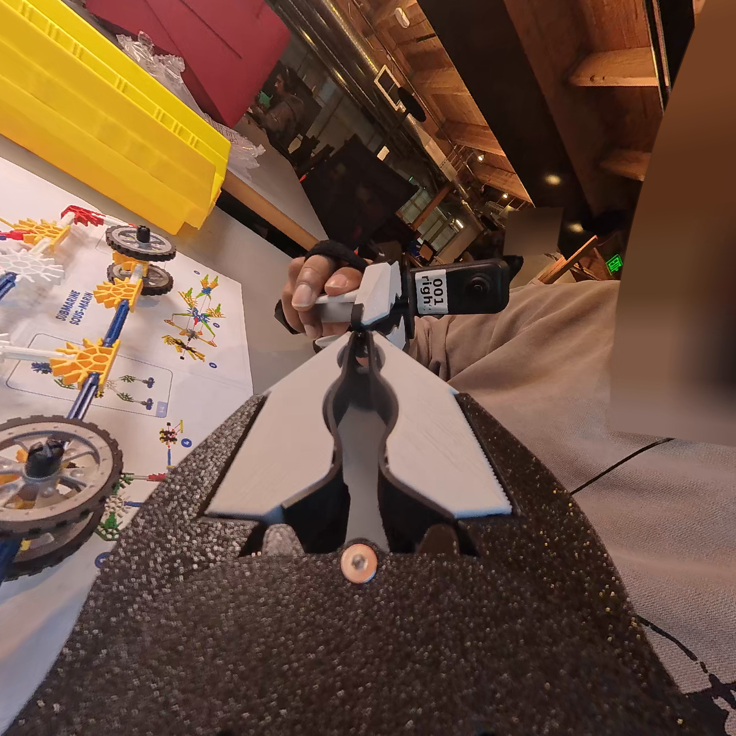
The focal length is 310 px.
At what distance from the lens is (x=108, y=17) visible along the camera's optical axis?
0.63m

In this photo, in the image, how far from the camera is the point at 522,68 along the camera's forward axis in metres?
3.36

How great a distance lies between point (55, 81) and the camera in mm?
269

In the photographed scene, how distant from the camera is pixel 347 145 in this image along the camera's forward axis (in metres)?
1.25

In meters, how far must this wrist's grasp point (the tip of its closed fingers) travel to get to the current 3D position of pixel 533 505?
0.10

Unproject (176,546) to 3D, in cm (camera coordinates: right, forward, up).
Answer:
(-3.6, 5.8, -3.3)

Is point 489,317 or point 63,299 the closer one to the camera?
point 63,299

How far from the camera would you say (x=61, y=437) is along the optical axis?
12.1 centimetres

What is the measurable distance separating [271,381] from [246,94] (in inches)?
32.88

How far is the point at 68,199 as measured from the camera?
287 mm

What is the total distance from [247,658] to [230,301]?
36.8cm

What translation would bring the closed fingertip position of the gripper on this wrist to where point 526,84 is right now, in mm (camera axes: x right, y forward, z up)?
(1779, 3314, 3172)

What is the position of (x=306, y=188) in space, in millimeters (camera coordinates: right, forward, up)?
(-254, 1266, 738)

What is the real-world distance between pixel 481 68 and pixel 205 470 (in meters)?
4.78

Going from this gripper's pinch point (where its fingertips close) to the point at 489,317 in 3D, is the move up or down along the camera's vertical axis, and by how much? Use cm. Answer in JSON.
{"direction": "up", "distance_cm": 5.4}

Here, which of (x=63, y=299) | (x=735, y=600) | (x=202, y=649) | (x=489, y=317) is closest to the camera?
(x=202, y=649)

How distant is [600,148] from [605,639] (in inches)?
227.53

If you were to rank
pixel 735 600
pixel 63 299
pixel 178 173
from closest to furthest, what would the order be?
1. pixel 735 600
2. pixel 63 299
3. pixel 178 173

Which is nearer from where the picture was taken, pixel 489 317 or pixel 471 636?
pixel 471 636

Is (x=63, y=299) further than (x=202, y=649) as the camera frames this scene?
Yes

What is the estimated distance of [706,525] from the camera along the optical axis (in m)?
0.20

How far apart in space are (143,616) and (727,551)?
299mm

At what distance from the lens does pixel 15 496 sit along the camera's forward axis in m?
0.10

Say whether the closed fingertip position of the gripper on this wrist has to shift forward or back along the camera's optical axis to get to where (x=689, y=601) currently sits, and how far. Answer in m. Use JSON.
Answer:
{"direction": "forward", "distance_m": 0.028}

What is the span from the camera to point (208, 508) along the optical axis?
0.211 feet

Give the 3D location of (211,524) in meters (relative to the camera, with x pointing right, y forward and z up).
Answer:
(-0.031, 0.062, -0.031)

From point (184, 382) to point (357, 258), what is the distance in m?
0.16
